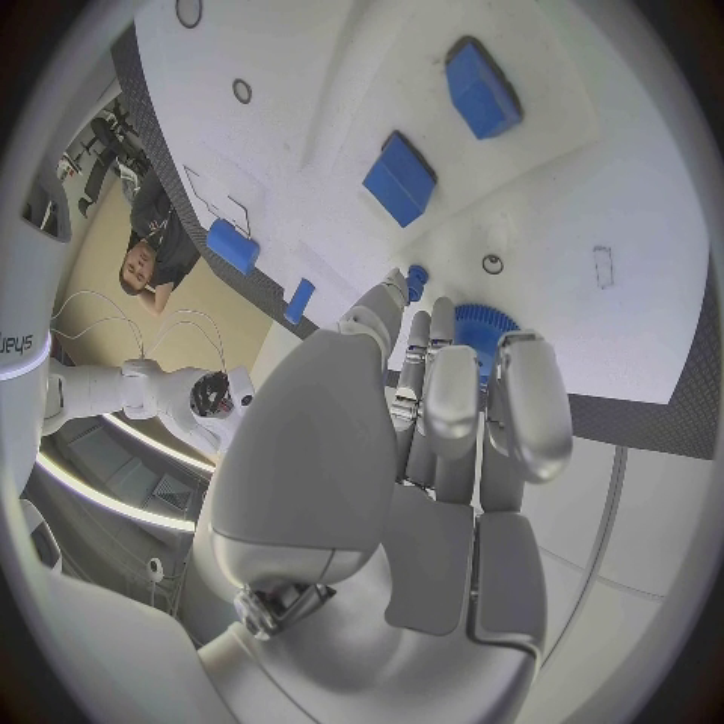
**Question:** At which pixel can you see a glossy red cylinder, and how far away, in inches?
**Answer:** I can't find the glossy red cylinder in this picture.

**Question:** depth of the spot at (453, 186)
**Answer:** 2.5 in.

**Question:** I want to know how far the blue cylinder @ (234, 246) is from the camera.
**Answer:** 7.3 in.

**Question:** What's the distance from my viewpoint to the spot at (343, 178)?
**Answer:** 3.4 in.

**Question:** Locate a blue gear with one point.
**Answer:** (486, 323)

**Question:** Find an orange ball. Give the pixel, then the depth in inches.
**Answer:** I can't answer that: there isn't an orange ball in the photo.

